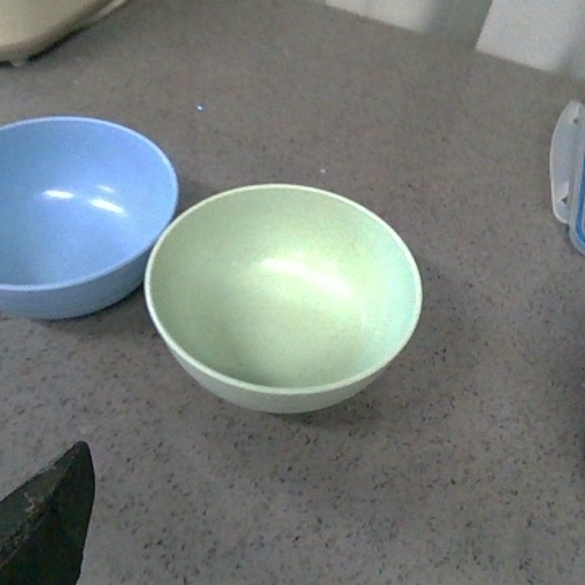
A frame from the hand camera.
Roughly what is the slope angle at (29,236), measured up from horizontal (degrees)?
22 deg.
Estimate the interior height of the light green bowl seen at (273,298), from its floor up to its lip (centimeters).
5.6 cm.
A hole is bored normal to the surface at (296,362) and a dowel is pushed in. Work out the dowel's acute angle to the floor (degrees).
85 deg.
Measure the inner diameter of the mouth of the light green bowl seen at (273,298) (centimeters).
12.8 cm.
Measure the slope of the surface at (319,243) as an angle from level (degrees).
67 deg.
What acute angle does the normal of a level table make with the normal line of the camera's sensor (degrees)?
41 deg.
